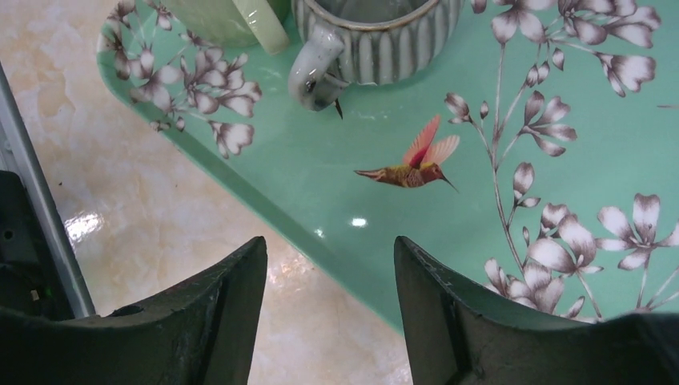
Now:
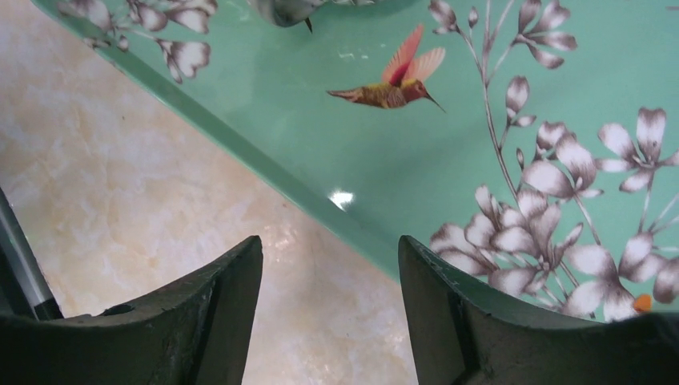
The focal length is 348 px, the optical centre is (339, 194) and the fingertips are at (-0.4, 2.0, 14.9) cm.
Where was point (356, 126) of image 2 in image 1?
[378, 201]
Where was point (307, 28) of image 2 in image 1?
[337, 114]
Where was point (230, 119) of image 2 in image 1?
[267, 190]
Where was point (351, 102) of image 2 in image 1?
[375, 180]
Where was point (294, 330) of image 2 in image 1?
[318, 382]
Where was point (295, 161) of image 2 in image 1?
[322, 229]
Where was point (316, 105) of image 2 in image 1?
[343, 181]
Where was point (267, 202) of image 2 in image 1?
[298, 265]
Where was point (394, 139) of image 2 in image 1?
[412, 214]
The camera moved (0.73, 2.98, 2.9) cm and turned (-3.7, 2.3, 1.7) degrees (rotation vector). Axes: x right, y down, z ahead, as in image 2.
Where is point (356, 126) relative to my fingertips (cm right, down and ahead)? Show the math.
Match in image 1: (378, 201)
Lens distortion: small
With the camera's turn undone = (378, 201) rotated by (3.7, -2.3, -1.7) degrees = (364, 178)
Shift in y = 178 - 126 = 52 px
Pixels from centre = 178 - 194 = -16 px
Depth = (focal length · move down - pixels from centre · move ahead) / shift = (348 · 2.98 - (-16) · 2.9) / 52 = (1037.04 - (-46.4)) / 52 = 1083.44 / 52 = 20.8 cm
Right of the camera = (x - centre x) · depth / focal length = (356 - 339) · 20.8 / 348 = 1.0 cm
Down from the camera = (y - centre y) · depth / focal length = (126 - 194) · 20.8 / 348 = -4.1 cm
From the fingertips = (right, down, depth) - fingertips = (1.0, -4.1, 20.8) - (-0.4, 2.0, 14.9) = (1.4, -6.1, 5.9) cm
Between the fingers? no
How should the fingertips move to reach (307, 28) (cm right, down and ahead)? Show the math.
Match in image 1: (337, 114)
Lens distortion: small
With the camera's turn undone = (337, 114) rotated by (3.7, -2.3, -1.7) degrees = (320, 90)
Shift in y = 90 - 28 = 62 px
Pixels from centre = 90 - 194 = -104 px
Depth = (focal length · move down - pixels from centre · move ahead) / shift = (348 · 2.98 - (-104) · 2.9) / 62 = (1037.04 - (-301.6)) / 62 = 1338.64 / 62 = 21.6 cm
Right of the camera = (x - centre x) · depth / focal length = (307 - 339) · 21.6 / 348 = -2.0 cm
Down from the camera = (y - centre y) · depth / focal length = (28 - 194) · 21.6 / 348 = -10.3 cm
From the fingertips = (right, down, depth) - fingertips = (-2.0, -10.3, 21.6) - (-0.4, 2.0, 14.9) = (-1.6, -12.3, 6.7) cm
Between the fingers? no
